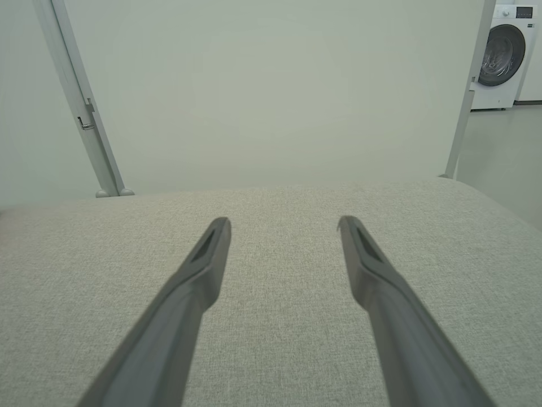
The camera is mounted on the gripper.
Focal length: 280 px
Query: i need the depth for pixel <179, 86>
Use millimeters. Number only.
Result: 669
Query: Is the washing machine at <502, 53> set back farther from the camera than pixel <61, 56>? Reply YES or NO.
Result: YES.
Query: If I'm looking through this camera, how far away is pixel <291, 390>? Use millimeters. Number only.
Result: 189
Query: What's the difference between how far pixel <121, 85> is and how far pixel <132, 291> is from the camera? Use millimeters. Number only.
Result: 405
